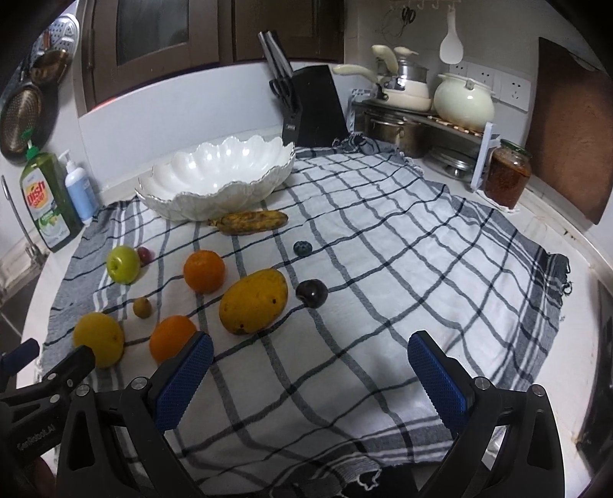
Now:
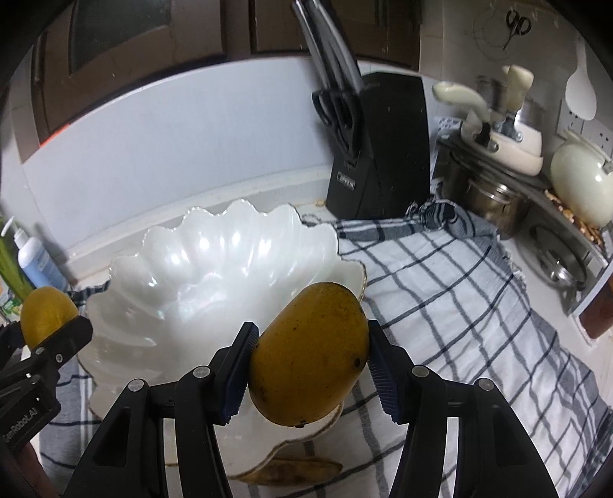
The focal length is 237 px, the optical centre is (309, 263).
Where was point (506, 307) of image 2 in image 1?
[399, 175]
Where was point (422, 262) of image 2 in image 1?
[340, 163]
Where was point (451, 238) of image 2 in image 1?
[363, 155]
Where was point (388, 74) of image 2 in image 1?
[314, 66]
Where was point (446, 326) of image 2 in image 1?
[352, 181]
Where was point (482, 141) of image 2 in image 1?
[381, 96]
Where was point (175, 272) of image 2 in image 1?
[191, 175]
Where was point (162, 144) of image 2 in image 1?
[183, 111]
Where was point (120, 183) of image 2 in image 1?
[153, 134]
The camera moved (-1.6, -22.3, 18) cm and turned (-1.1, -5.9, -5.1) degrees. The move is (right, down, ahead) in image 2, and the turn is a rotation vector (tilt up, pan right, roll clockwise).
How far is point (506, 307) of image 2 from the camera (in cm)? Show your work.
Same point in image 1: (399, 175)
Lens distortion: too large to triangulate
Depth ≈ 22.6 cm
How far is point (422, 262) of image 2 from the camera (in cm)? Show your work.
Same point in image 1: (340, 163)
Lens distortion: too large to triangulate
Depth ≈ 29.5 cm
